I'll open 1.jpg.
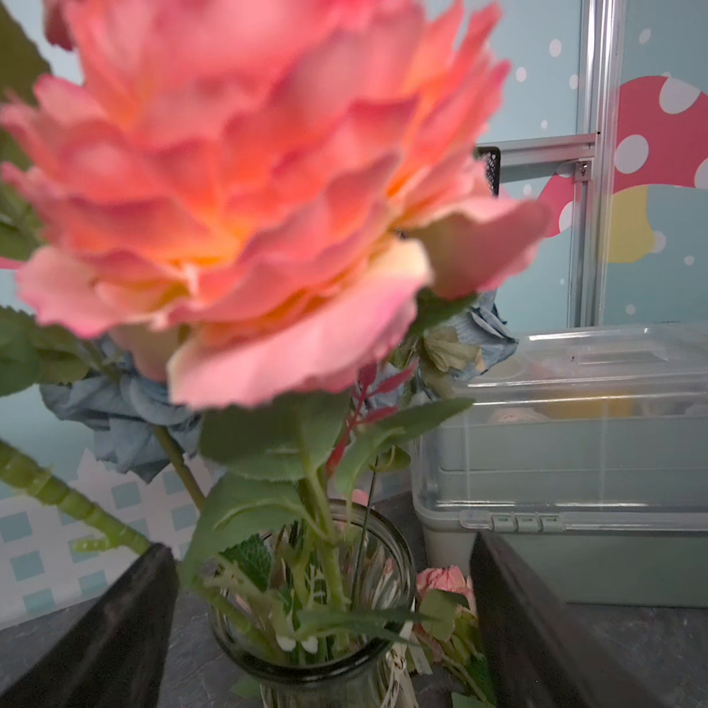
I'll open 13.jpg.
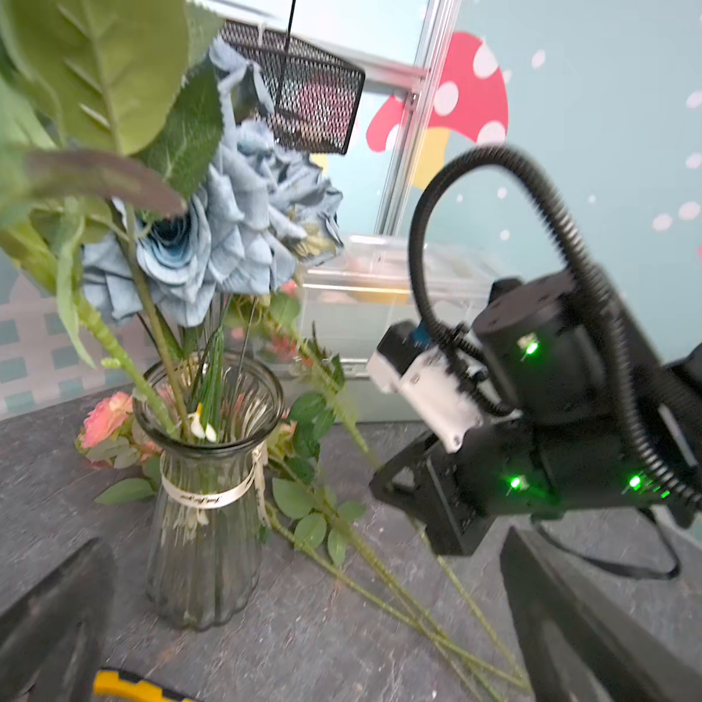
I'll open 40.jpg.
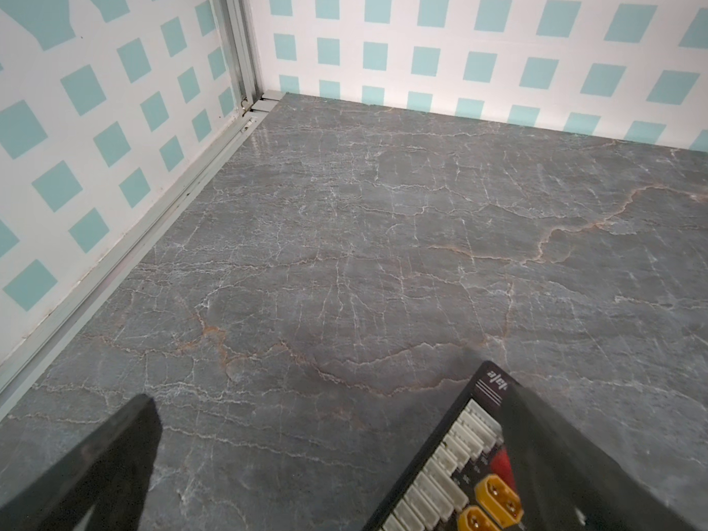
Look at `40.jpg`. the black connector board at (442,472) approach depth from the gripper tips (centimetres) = 2.9
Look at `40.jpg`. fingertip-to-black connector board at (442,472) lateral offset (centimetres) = right: 5.2
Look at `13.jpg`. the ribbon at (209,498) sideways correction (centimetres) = left: 6.6
